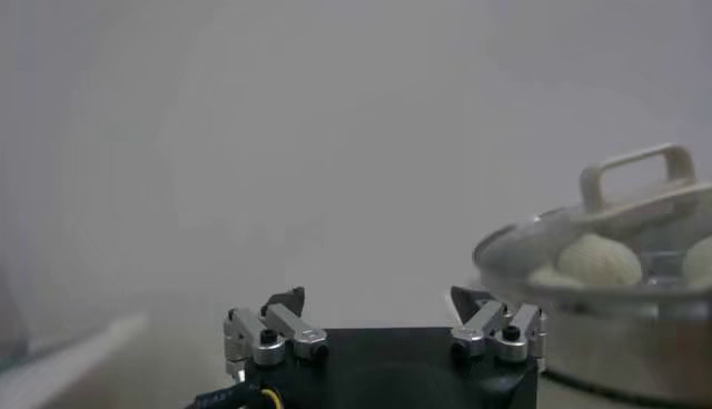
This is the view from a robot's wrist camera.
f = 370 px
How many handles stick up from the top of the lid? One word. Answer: One
Compare the point at (x=94, y=271) with the baozi seen at (x=601, y=259): which one is closer to the camera? Answer: the baozi seen at (x=601, y=259)
What distance separates the baozi seen at (x=601, y=259) from the point at (x=464, y=136)? No need to be exact. Answer: about 0.31 meters
What's the depth of the point at (x=144, y=347) in this frame? No need to be exact. Answer: about 0.62 meters
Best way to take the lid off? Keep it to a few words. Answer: Grip the top handle, lift straight up.
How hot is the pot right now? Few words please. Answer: Can't tell from a photo.
